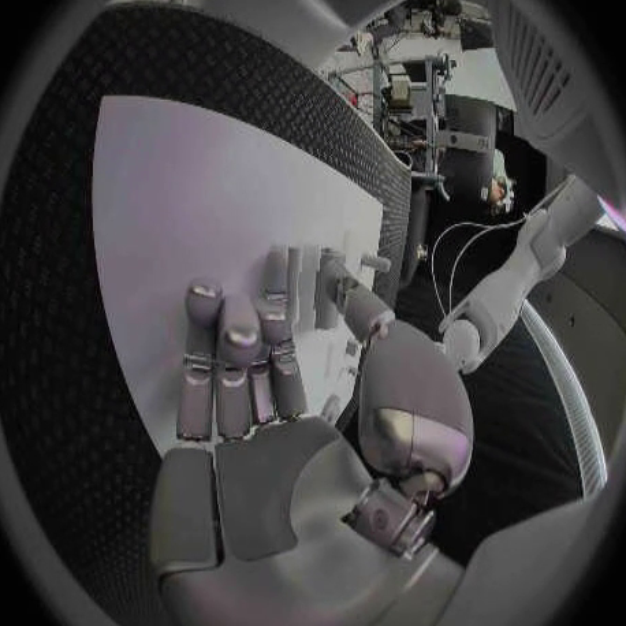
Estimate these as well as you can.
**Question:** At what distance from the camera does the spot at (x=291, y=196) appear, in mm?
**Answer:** 136

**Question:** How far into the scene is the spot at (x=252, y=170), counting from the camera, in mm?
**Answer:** 103

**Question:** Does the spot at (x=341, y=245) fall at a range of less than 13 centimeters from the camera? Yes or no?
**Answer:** no

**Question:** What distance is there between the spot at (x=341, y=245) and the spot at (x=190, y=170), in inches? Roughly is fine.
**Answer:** 7

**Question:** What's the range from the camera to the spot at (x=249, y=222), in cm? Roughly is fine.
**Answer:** 11

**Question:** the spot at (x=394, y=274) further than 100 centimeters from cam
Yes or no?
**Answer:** no

